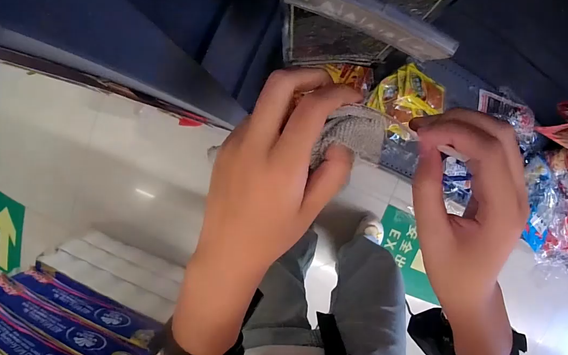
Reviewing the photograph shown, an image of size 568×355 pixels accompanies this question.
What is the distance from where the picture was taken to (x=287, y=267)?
0.815m

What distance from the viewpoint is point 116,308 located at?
31.38 inches

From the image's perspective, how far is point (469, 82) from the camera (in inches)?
37.35

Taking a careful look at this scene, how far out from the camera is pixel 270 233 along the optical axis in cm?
18.0

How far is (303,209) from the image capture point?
0.183 m

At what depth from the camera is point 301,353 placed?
0.403m

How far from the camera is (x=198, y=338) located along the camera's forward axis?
0.197 meters

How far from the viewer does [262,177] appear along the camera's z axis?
0.165 metres
